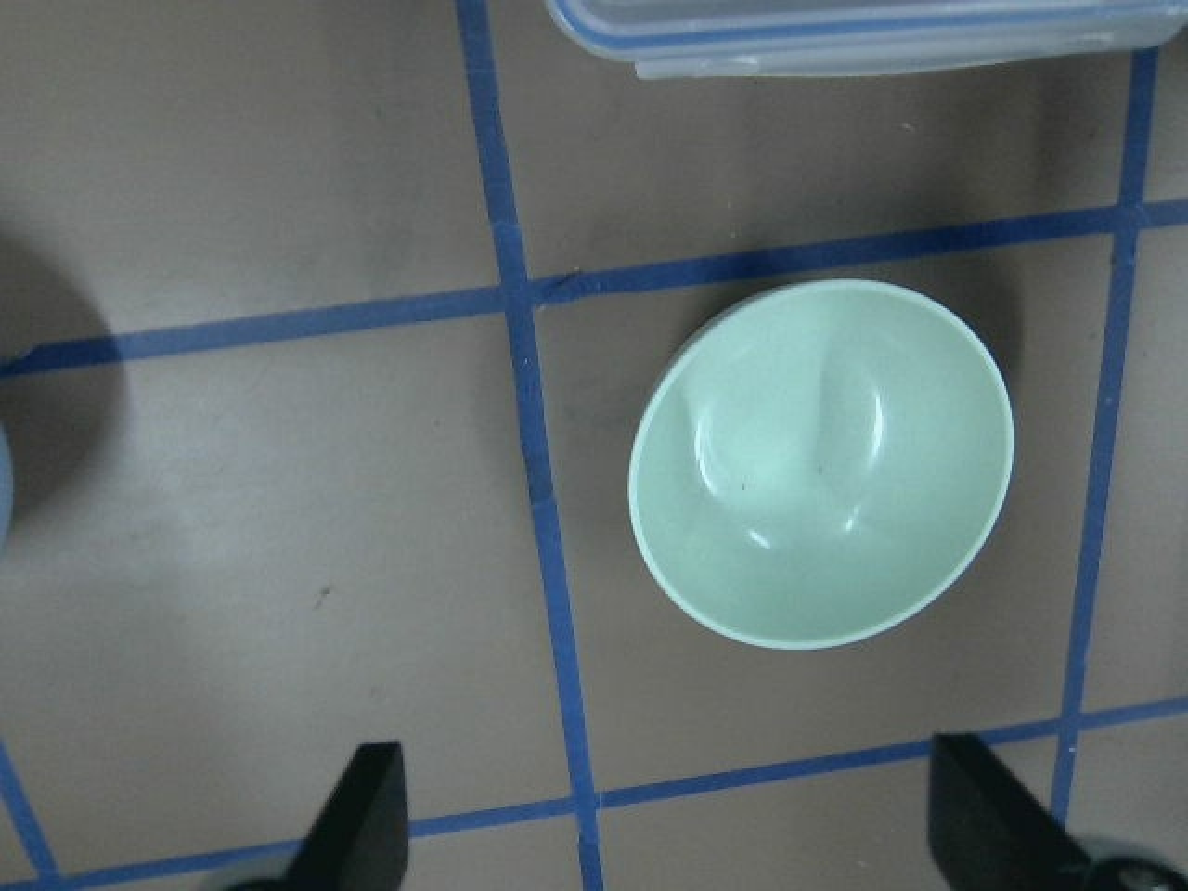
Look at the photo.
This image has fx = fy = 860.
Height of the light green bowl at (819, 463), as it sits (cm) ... 5.3
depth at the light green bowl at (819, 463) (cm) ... 35.2
